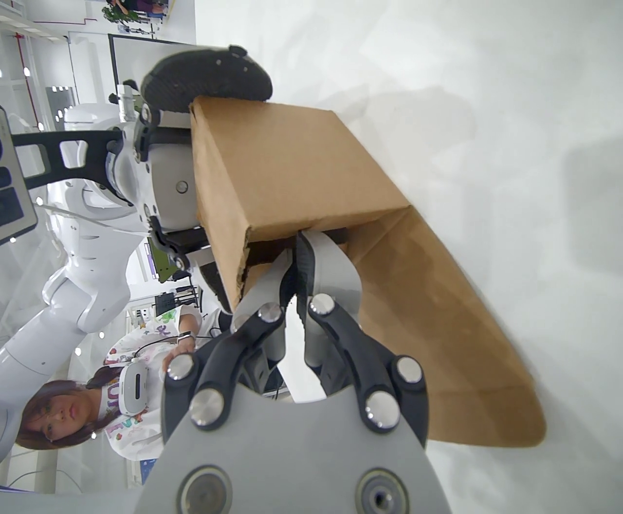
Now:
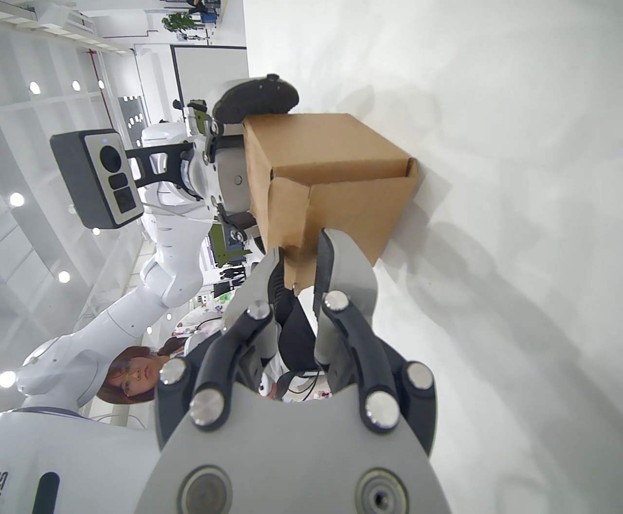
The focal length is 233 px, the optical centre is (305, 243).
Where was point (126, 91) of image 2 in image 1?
[56, 81]
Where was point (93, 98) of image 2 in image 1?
[16, 86]
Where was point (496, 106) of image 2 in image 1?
[554, 122]
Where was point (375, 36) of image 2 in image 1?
[372, 25]
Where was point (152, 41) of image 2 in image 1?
[89, 30]
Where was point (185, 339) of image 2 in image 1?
[120, 368]
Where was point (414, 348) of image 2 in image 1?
hidden
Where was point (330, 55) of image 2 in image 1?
[307, 48]
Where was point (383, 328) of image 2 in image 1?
hidden
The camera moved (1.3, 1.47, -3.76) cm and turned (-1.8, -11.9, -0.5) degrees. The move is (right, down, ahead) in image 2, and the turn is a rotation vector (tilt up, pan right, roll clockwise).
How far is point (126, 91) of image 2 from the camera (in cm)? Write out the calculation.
In image 1: (56, 81)
Lens distortion: too large to triangulate
Estimated depth ≈ 518.4 cm
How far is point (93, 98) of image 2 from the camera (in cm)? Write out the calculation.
In image 1: (16, 86)
Lens distortion: too large to triangulate
Estimated depth ≈ 491.1 cm
